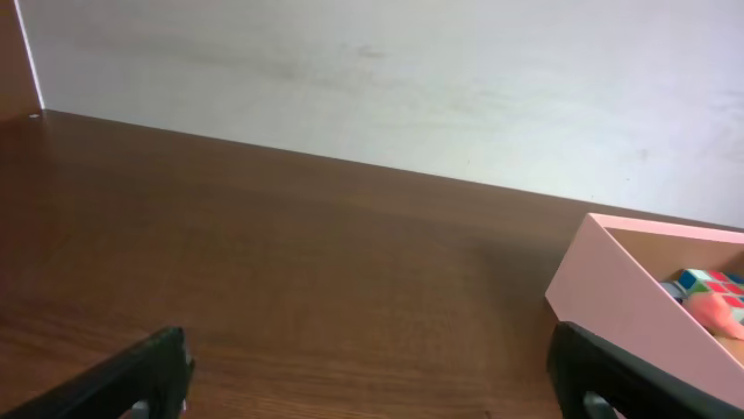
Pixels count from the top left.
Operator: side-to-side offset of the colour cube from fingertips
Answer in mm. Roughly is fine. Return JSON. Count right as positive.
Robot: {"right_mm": 314}
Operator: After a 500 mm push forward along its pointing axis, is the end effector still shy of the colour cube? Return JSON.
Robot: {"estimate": false}
